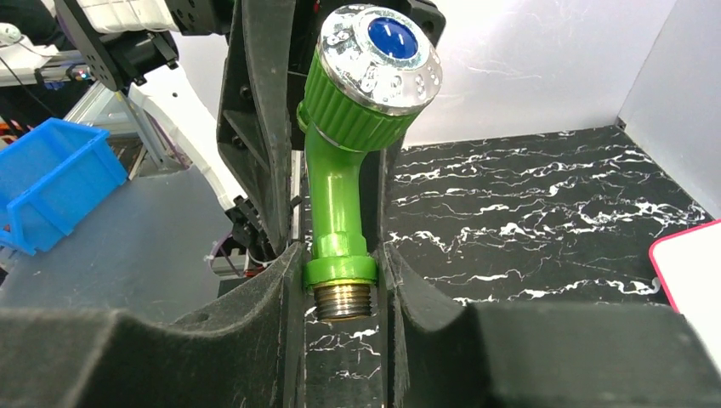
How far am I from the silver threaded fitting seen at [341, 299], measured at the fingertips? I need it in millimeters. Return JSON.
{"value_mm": 28}
